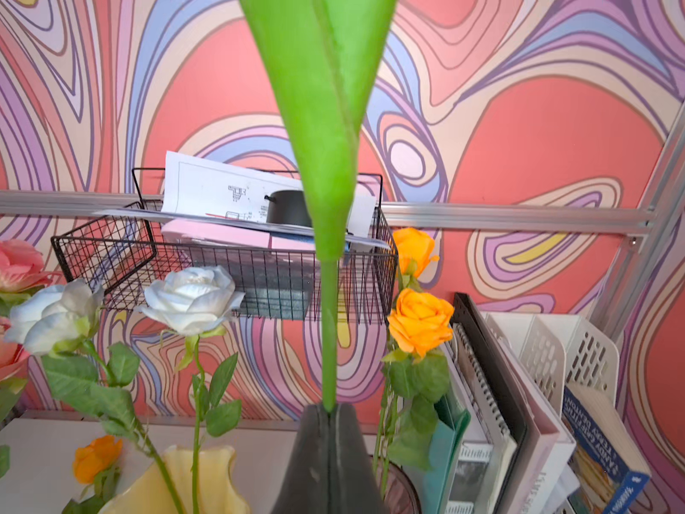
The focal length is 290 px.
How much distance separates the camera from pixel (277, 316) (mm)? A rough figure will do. The range from the camera to pixel (277, 316) is 329 mm.
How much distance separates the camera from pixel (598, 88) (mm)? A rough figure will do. The range from the camera to pixel (598, 88) is 410 mm.
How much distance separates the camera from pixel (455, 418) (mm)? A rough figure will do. The range from the camera to pixel (455, 418) is 292 mm.
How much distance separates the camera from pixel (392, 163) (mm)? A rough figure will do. The range from the camera to pixel (392, 163) is 456 mm.
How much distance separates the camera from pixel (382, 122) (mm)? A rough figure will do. The range from the camera to pixel (382, 122) is 434 mm.
